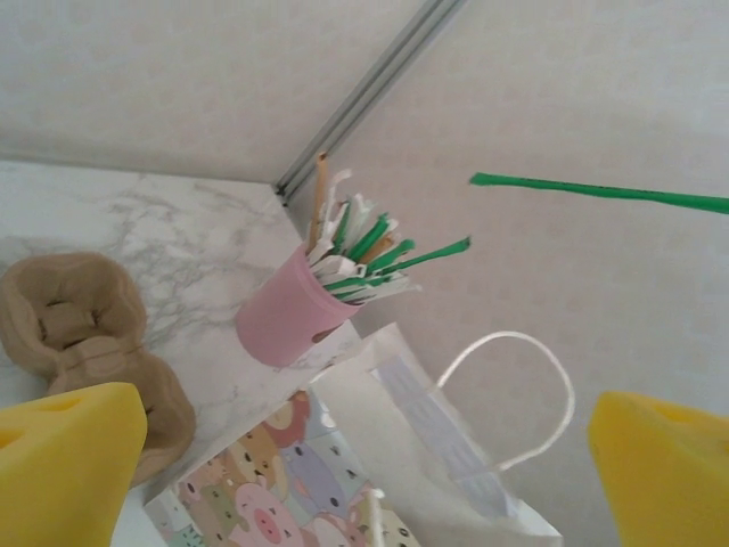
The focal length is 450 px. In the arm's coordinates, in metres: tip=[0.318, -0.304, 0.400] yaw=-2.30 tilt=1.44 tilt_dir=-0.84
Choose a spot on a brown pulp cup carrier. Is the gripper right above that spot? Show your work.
Brown pulp cup carrier: at (72, 308)
Going straight down, the gripper lands: below the picture
Error right in the picture ≈ -0.081 m
Error up in the picture ≈ 0.245 m
Picture right, in the arm's axes = (cos(yaw), sin(yaw)) = (cos(-2.30), sin(-2.30)) = (-0.666, -0.746)
Picture up, in the arm's axes = (-sin(yaw), cos(yaw)) = (0.746, -0.666)
Move = error right × picture right + error up × picture up = -0.081 × (-0.666, -0.746) + 0.245 × (0.746, -0.666) = (0.237, -0.103) m
Target = tip + move = (0.318, -0.304) + (0.237, -0.103) = (0.555, -0.407) m
Distance to move = √(0.237² + (-0.103)²) = 0.258 m
Lined up (within 0.02 m)? 0.258 ≥ 0.02, so no
